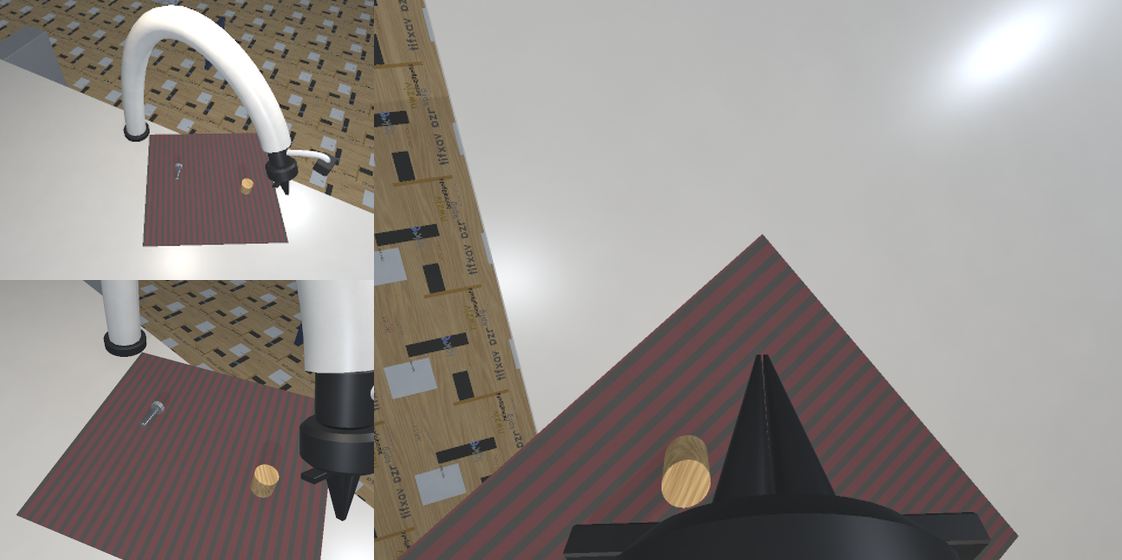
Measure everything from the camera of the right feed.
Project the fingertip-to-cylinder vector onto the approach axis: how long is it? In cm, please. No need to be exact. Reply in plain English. The approach-axis offset between the TCP and the cylinder is 3 cm.
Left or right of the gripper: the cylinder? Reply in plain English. The side of the gripper that the cylinder is on is the left.
